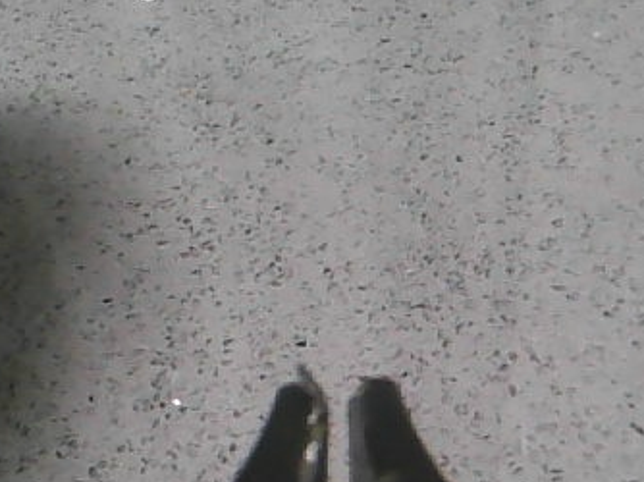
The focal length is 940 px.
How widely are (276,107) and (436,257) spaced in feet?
0.29

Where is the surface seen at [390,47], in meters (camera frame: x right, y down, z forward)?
(0.025, -0.071, 0.343)

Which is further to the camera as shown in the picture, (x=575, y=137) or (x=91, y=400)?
(x=575, y=137)

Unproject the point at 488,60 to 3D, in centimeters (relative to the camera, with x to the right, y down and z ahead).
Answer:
(5.9, -6.4, 33.3)

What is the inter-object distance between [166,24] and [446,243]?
155mm

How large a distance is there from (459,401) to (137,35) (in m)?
0.20

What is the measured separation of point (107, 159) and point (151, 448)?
112mm

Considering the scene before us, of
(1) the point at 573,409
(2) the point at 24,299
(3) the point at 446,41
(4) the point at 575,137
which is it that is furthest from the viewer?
(3) the point at 446,41

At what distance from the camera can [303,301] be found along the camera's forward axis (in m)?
0.27

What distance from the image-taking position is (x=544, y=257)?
273 mm

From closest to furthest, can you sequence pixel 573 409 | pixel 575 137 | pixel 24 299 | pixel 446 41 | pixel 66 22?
pixel 573 409 < pixel 24 299 < pixel 575 137 < pixel 446 41 < pixel 66 22

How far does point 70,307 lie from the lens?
27.6 centimetres

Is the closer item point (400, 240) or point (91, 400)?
point (91, 400)

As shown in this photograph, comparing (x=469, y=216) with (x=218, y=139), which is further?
(x=218, y=139)

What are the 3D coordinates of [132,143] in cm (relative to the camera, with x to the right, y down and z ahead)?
(-6.5, -3.3, 32.1)

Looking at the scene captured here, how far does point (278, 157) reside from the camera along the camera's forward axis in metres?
0.31

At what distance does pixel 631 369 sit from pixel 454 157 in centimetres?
9.0

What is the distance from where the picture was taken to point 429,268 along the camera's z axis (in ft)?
0.90

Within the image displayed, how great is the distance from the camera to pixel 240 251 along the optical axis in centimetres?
28.5

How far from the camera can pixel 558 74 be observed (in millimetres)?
325

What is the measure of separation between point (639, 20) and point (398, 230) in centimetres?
13.3

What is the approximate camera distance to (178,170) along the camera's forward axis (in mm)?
310

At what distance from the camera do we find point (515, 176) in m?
0.29
